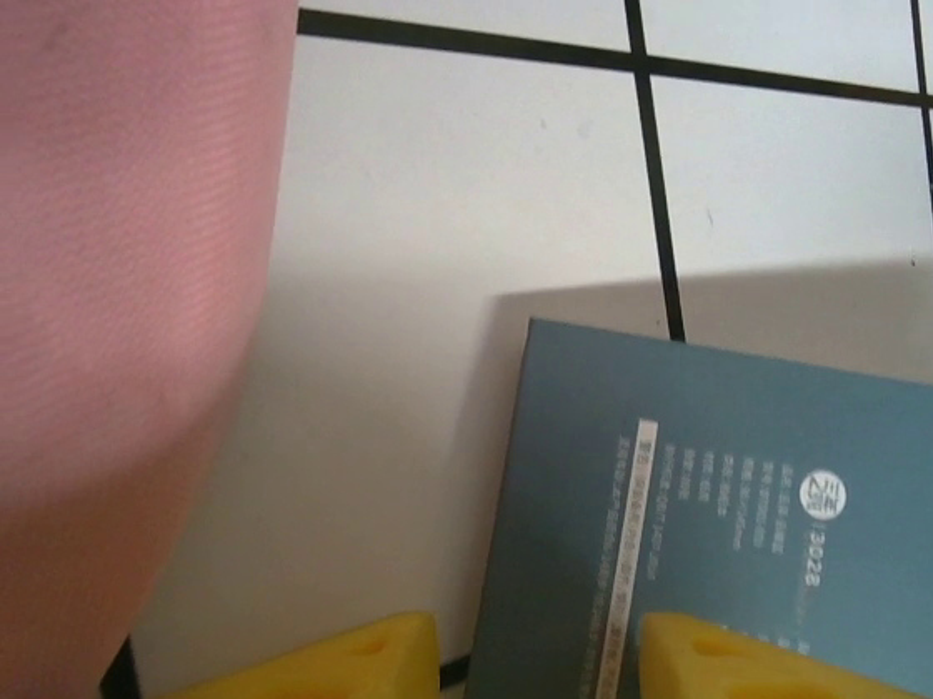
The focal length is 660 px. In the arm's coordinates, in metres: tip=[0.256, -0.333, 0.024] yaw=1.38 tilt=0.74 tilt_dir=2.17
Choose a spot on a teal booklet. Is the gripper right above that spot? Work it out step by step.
Teal booklet: at (868, 525)
Spot straight below the gripper: (538, 642)
Gap right in the image ≈ 0.044 m
Gap up in the image ≈ 0.016 m
Image right, in the arm's axes = (cos(yaw), sin(yaw)) = (cos(1.38), sin(1.38)) = (0.190, 0.982)
Image up, in the arm's axes = (-sin(yaw), cos(yaw)) = (-0.982, 0.190)
Move = gap right × image right + gap up × image up = 0.044 × (0.190, 0.982) + 0.016 × (-0.982, 0.190) = (-0.007, 0.046) m
Target = tip + move = (0.256, -0.333) + (-0.007, 0.046) = (0.249, -0.287) m
Distance to move = √((-0.007)² + 0.046²) = 0.047 m
Lined up (within 0.02 m)? 0.047 ≥ 0.02, so no
